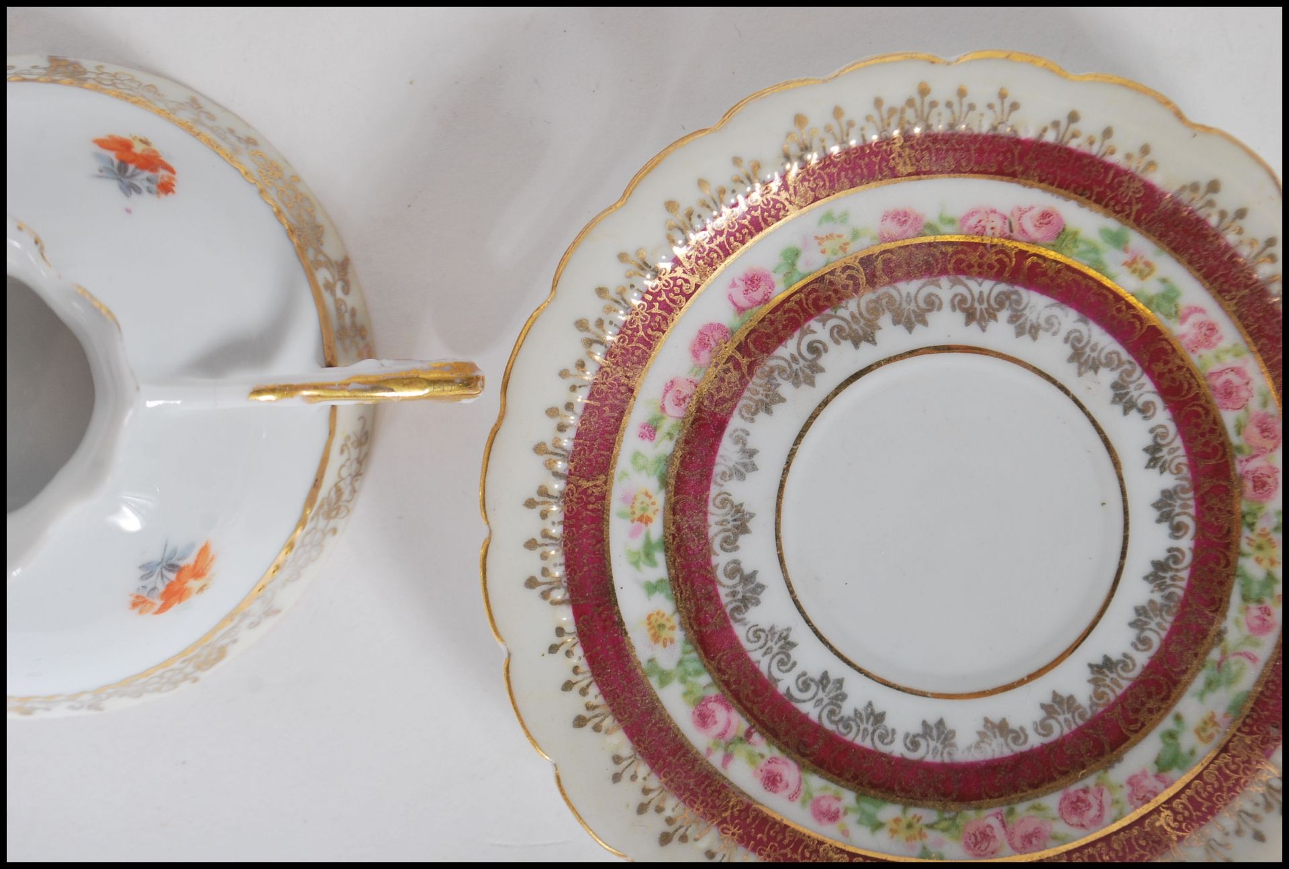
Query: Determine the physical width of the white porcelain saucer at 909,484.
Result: Roughly 15.3 cm.
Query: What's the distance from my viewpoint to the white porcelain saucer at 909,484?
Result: Roughly 17.4 cm.
